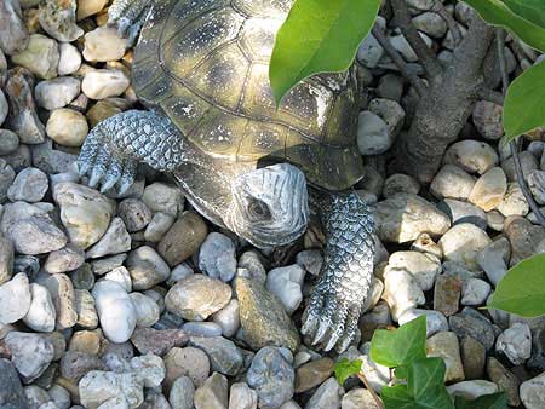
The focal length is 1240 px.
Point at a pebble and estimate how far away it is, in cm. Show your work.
Location: (263, 317)
Opposite edges: (236, 277), (292, 350)
Apparent size = sqrt((292 - 236)**2 + (350 - 277)**2) = 92 px
Physical size ~ 5.5 cm
Depth = focal length * physical size / apparent size = 1240 * 5.5 / 92 = 74.1 cm
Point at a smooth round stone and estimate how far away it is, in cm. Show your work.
Location: (198, 297)
Opposite edges: (165, 303), (230, 291)
Apparent size = sqrt((230 - 165)**2 + (303 - 291)**2) = 66 px
Physical size ~ 4.0 cm
Depth = focal length * physical size / apparent size = 1240 * 4.0 / 66 = 75.2 cm
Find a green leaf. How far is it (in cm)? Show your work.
Location: (400, 344)
Opposite edges: (371, 357), (425, 332)
Apparent size = sqrt((425 - 371)**2 + (357 - 332)**2) = 60 px
Physical size ~ 3.1 cm
Depth = focal length * physical size / apparent size = 1240 * 3.1 / 60 = 64.1 cm
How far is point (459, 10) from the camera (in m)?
0.945
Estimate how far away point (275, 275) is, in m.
0.783
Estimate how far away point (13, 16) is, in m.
0.810
